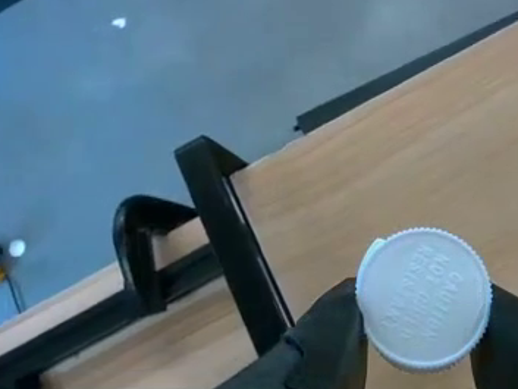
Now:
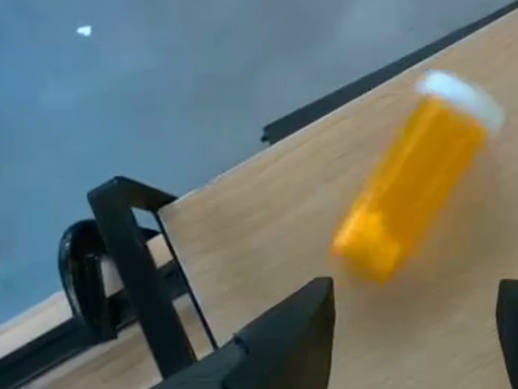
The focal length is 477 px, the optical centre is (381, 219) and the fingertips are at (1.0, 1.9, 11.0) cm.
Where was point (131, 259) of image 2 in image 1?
[218, 216]
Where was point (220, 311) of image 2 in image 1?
[290, 276]
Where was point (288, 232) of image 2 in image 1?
[358, 199]
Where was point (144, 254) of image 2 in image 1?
[228, 213]
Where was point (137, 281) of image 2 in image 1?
[221, 238]
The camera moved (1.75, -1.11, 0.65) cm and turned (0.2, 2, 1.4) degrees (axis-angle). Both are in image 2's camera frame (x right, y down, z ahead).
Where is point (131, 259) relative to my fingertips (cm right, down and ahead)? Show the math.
Same point in image 1: (218, 216)
Lens distortion: small
Without the rotation = (218, 216) rotated by (-0.2, -2, -1.4) degrees = (199, 222)
Parallax in x = 199 - 131 = 68 px
Pixels from centre = 199 - 381 = -182 px
Depth = (focal length * move right - pixels from centre * move ahead) / parallax = (477 * 1.75 - (-182) * 0.65) / 68 = (834.75 - (-118.3)) / 68 = 953.05 / 68 = 14.0 cm
Right of the camera = (x - centre x) * depth / focal length = (131 - 381) * 14.0 / 477 = -7.3 cm
Down from the camera = (y - centre y) * depth / focal length = (259 - 219) * 14.0 / 477 = 1.2 cm
Offset = (right, down, depth) - fingertips = (-7.3, 1.2, 14.0) - (1.0, 1.9, 11.0) = (-8.3, -0.7, 3.0) cm
If I closed now, would that point be between the fingertips? no
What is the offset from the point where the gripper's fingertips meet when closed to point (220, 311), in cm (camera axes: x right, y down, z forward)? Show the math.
Same point in image 1: (290, 276)
Lens distortion: small
Without the rotation = (290, 276) rotated by (-0.2, -2, -1.4) degrees = (274, 281)
Parallax in x = 274 - 220 = 54 px
Pixels from centre = 274 - 381 = -107 px
Depth = (focal length * move right - pixels from centre * move ahead) / parallax = (477 * 1.75 - (-107) * 0.65) / 54 = (834.75 - (-69.55)) / 54 = 904.3 / 54 = 16.7 cm
Right of the camera = (x - centre x) * depth / focal length = (220 - 381) * 16.7 / 477 = -5.6 cm
Down from the camera = (y - centre y) * depth / focal length = (311 - 219) * 16.7 / 477 = 3.2 cm
Offset = (right, down, depth) - fingertips = (-5.6, 3.2, 16.7) - (1.0, 1.9, 11.0) = (-6.6, 1.3, 5.7) cm
If I closed now, would that point be between the fingertips? no
